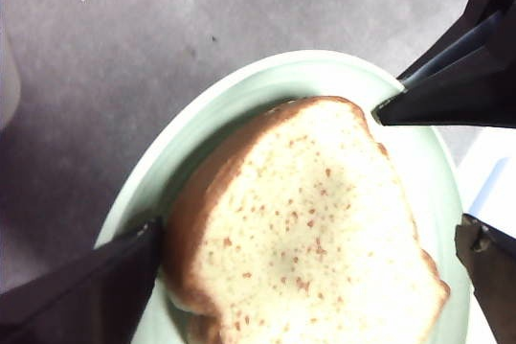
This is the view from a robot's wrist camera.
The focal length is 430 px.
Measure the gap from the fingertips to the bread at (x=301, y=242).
About 1.1 cm.
